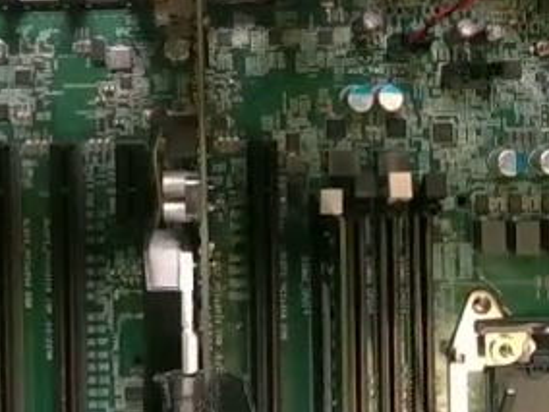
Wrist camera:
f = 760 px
closer to viewer the spot at pixel (x=540, y=173) vs the gpu at pixel (x=202, y=165) = the gpu at pixel (x=202, y=165)
the spot at pixel (x=240, y=322) depth estimate = 24.7 cm
Euclidean distance the spot at pixel (x=240, y=126) to the gpu at pixel (x=202, y=165) = 7.2 cm
